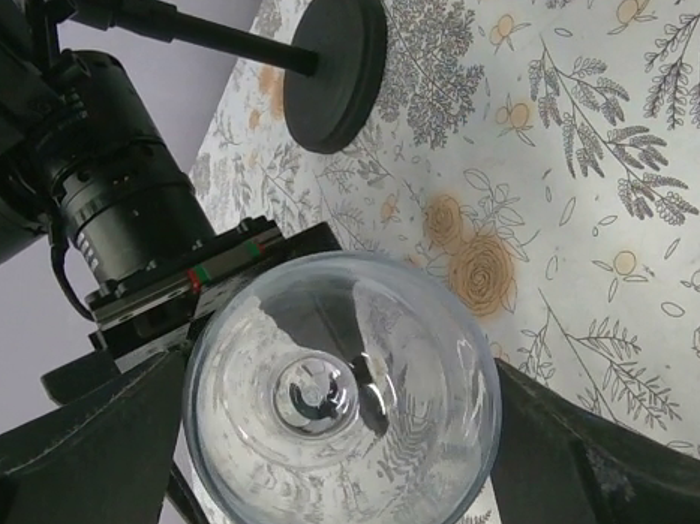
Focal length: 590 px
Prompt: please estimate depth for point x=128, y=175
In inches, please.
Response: Its depth is about 10in.

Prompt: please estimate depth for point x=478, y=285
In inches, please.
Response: Its depth is about 11in.

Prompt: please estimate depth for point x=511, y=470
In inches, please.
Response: Its depth is about 5in.

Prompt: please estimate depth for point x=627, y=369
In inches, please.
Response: Its depth is about 9in.

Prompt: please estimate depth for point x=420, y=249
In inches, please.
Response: Its depth is about 13in.

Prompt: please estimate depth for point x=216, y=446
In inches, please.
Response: Its depth is about 5in.

